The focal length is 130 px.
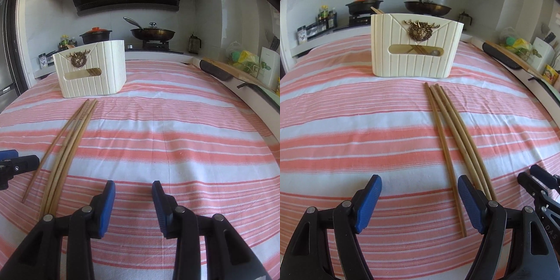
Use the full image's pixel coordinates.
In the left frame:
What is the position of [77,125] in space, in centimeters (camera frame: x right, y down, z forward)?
(-10.2, -2.5, 20.0)

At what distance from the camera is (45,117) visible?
0.227m

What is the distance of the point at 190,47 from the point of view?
3.005 ft

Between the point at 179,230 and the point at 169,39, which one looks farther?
the point at 169,39

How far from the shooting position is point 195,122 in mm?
204

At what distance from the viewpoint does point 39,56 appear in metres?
0.582

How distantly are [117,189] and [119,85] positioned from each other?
0.243 m

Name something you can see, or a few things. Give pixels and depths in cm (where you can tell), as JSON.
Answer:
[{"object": "lidded frying pan", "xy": [152, 32]}, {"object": "gas hob", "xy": [154, 44], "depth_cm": 75.2}]

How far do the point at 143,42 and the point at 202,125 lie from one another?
893 millimetres

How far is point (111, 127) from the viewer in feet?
0.634

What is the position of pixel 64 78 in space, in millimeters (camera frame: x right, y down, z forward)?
(-177, -150, 253)

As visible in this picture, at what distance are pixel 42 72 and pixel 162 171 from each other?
96.2 centimetres

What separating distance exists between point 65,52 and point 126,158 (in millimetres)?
266

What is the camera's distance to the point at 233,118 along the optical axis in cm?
22.4

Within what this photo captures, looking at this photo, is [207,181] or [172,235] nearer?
[172,235]

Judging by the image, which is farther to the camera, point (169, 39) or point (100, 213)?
point (169, 39)

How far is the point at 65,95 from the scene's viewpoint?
284 mm

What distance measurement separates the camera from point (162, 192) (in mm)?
95
